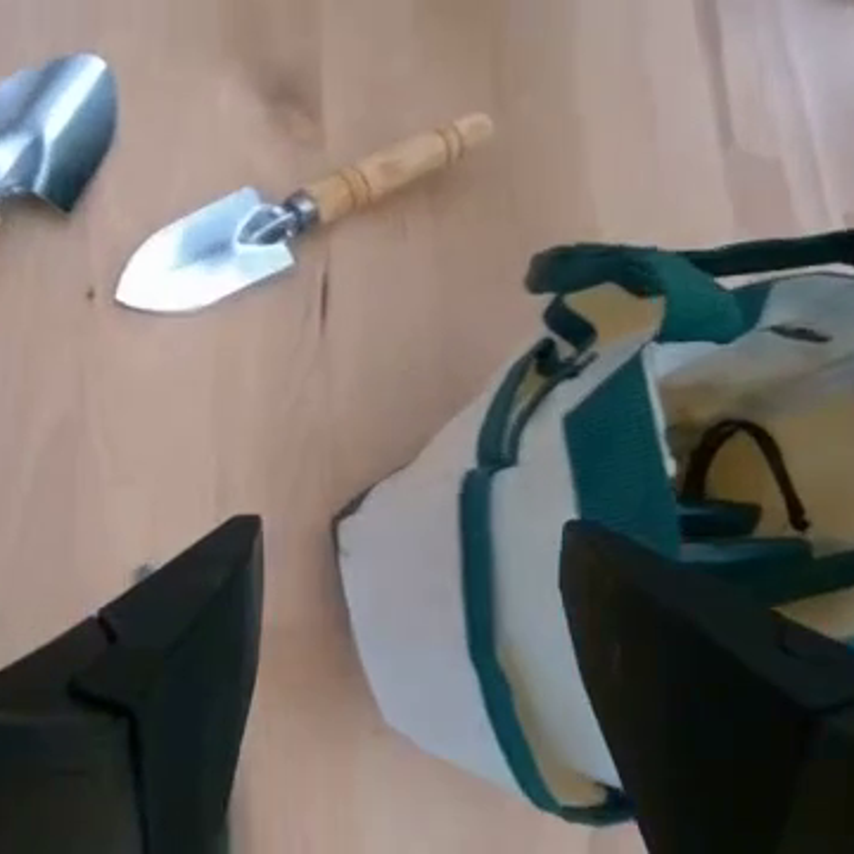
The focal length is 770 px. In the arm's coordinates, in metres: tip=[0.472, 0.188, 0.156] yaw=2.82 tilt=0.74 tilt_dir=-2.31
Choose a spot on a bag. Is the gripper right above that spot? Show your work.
Bag: pixel (760, 523)
Spot straight below the gripper: (208, 614)
Error right in the image ≈ 0.211 m
Error up in the image ≈ 0.039 m
Image right, in the arm's axes = (cos(yaw), sin(yaw)) = (cos(2.82), sin(2.82)) = (-0.949, 0.316)
Image up, in the arm's axes = (-sin(yaw), cos(yaw)) = (-0.316, -0.949)
Move = error right × image right + error up × image up = 0.211 × (-0.949, 0.316) + 0.039 × (-0.316, -0.949) = (-0.213, 0.030) m
Goal = tip + move = (0.472, 0.188) + (-0.213, 0.030) = (0.259, 0.218) m
Distance to move = √((-0.213)² + 0.030²) = 0.215 m
Lined up (within 0.02 m)? 0.215 ≥ 0.02, so no
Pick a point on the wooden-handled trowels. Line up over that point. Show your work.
Wooden-handled trowels: pixel (295, 219)
Spot straight below the gripper: (208, 614)
Error right in the image ≈ 0.024 m
Error up in the image ≈ 0.151 m
Image right, in the arm's axes = (cos(yaw), sin(yaw)) = (cos(2.82), sin(2.82)) = (-0.949, 0.316)
Image up, in the arm's axes = (-sin(yaw), cos(yaw)) = (-0.316, -0.949)
Move = error right × image right + error up × image up = 0.024 × (-0.949, 0.316) + 0.151 × (-0.316, -0.949) = (-0.070, -0.136) m
Goal = tip + move = (0.472, 0.188) + (-0.070, -0.136) = (0.402, 0.052) m
Distance to move = √((-0.070)² + (-0.136)²) = 0.153 m
Lined up before moving (within 0.02 m)? 0.153 ≥ 0.02, so no
